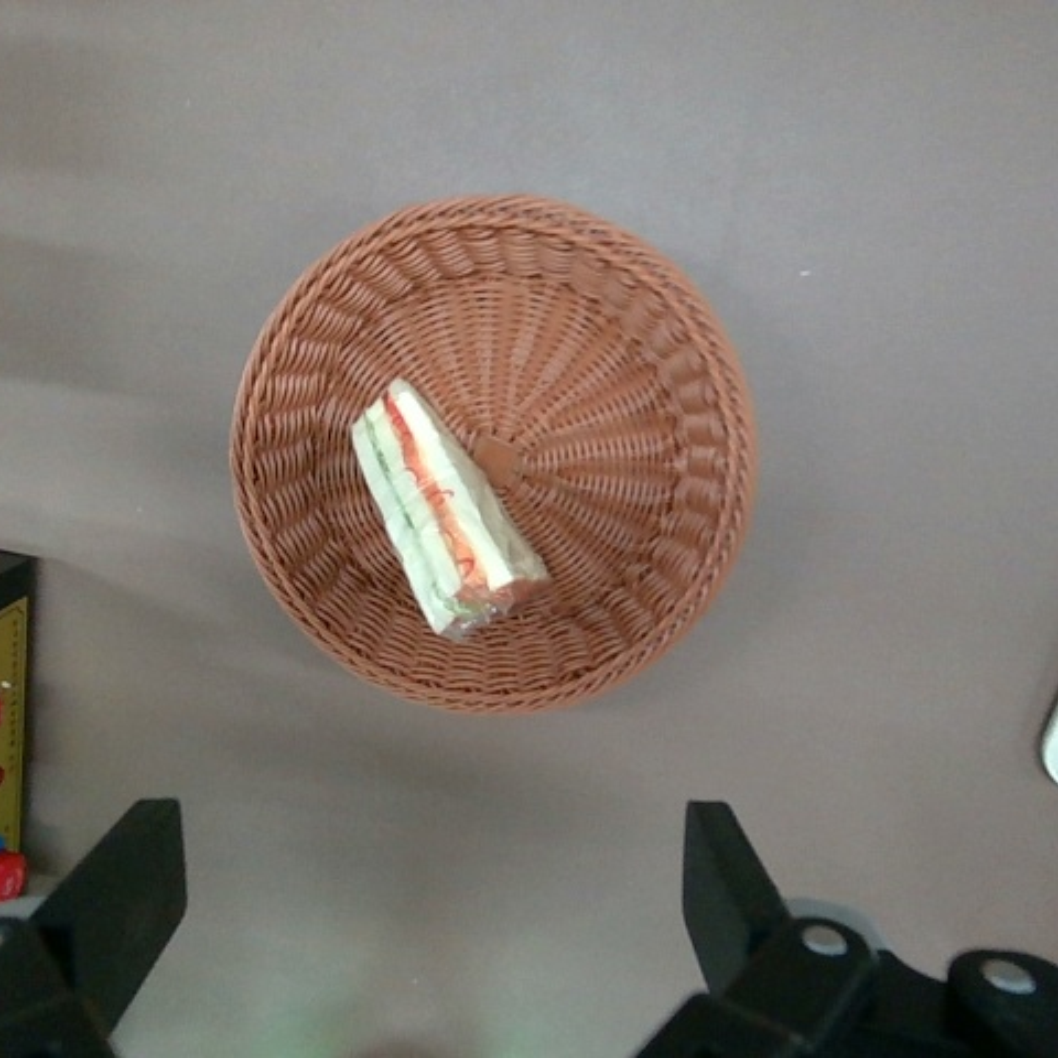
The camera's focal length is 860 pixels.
Q1. If I'm setting the basket at (620,355) down, will it need less room than the sandwich?
A1. no

Q2. Held up at the same distance, which would hide a larger area of the wall behind it, the basket at (620,355) or the sandwich?
A2. the basket

